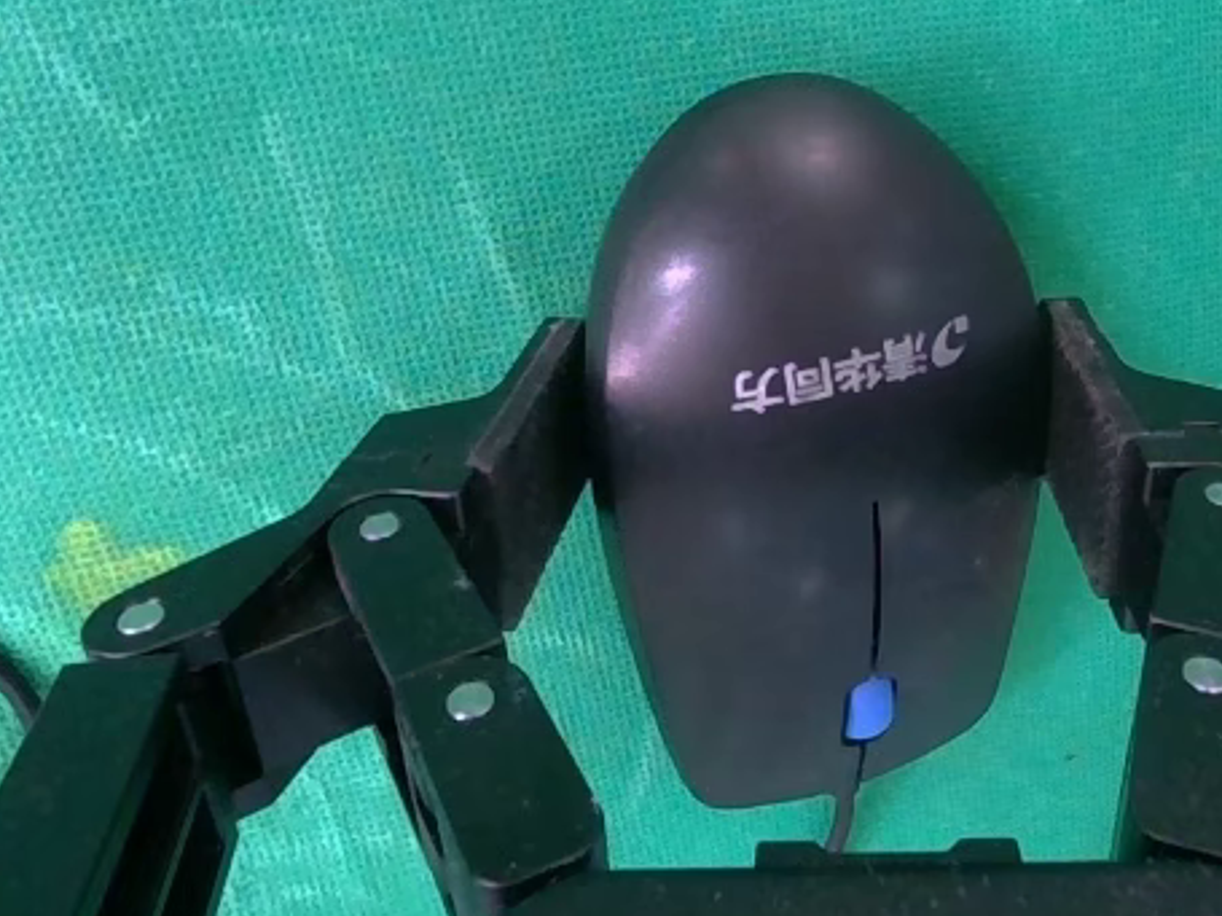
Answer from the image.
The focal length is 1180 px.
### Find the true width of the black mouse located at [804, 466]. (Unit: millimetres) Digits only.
57

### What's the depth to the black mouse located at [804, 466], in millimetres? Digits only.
134

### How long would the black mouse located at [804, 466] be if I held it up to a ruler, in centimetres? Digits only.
9.4

